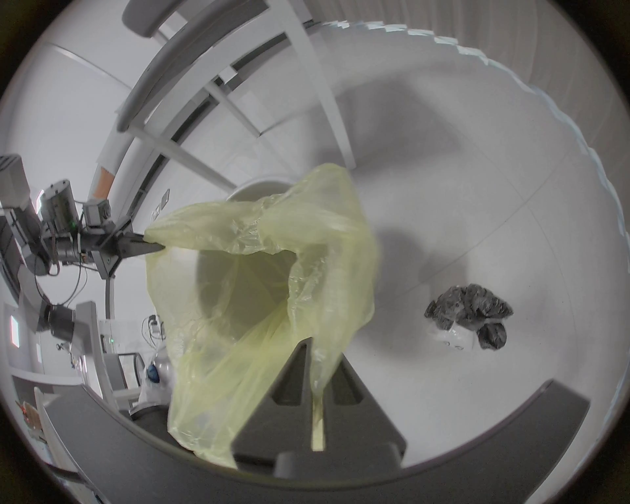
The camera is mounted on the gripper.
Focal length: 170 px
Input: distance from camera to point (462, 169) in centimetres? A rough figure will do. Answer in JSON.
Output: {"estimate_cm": 30}
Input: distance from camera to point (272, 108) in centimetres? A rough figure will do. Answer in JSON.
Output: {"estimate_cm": 67}
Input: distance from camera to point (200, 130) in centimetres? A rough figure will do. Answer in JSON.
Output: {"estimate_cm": 104}
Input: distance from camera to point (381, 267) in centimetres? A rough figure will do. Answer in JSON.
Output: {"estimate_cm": 36}
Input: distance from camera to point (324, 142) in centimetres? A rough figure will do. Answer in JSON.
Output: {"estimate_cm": 48}
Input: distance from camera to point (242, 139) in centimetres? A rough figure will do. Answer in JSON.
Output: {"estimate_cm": 69}
